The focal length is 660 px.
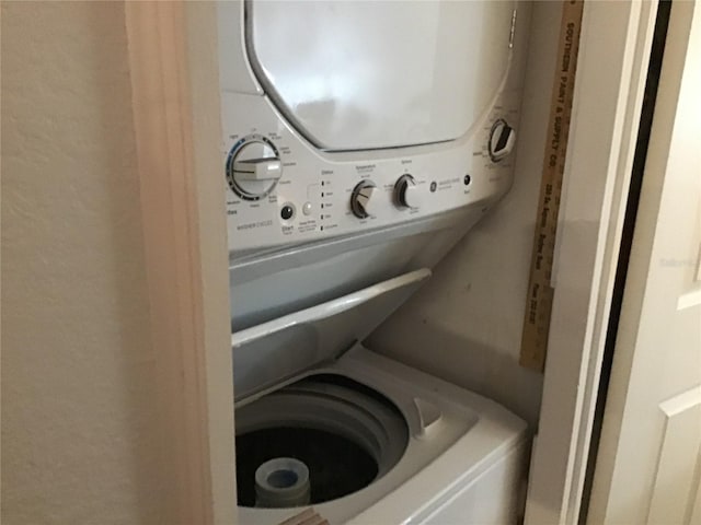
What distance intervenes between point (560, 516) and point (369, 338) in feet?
2.02

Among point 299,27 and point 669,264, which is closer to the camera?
point 299,27

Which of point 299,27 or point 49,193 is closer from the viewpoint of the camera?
point 49,193

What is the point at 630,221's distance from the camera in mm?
1297

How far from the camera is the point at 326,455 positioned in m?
1.56

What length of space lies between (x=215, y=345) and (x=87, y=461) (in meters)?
0.14

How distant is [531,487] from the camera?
139 cm

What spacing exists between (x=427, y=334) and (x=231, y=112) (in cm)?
91

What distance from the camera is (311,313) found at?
1182 mm

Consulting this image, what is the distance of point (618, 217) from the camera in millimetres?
1171

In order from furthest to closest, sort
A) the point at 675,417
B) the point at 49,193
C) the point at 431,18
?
the point at 675,417
the point at 431,18
the point at 49,193

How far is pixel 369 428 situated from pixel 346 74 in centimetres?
86

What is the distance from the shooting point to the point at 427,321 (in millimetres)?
1564

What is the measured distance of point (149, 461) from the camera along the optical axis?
579mm

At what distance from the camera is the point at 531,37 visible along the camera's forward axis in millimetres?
1233

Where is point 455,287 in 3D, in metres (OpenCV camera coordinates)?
(0.24, 0.06, 1.49)

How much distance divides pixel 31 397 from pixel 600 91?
987 mm

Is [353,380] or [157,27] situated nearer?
[157,27]

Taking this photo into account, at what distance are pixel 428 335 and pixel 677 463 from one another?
655mm

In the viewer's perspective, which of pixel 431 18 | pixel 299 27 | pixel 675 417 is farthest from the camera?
pixel 675 417

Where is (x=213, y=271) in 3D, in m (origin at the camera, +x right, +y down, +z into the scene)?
(-0.11, 0.01, 0.53)

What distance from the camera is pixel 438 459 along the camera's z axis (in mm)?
1245

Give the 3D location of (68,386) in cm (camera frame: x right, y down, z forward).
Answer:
(-22, 10, 50)
